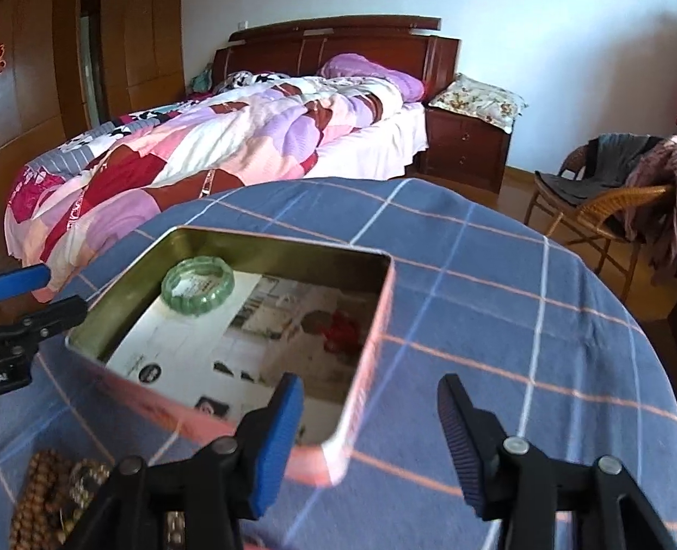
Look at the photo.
Between the spot at pixel column 180, row 42 and the spot at pixel column 344, row 170, which is nearer the lens? I'd say the spot at pixel column 344, row 170.
What's the depth to the spot at pixel column 529, row 117? The depth is 1741 mm.
Farther one, the spot at pixel column 177, row 348 or the spot at pixel column 274, row 96? The spot at pixel column 274, row 96 is the more distant one.
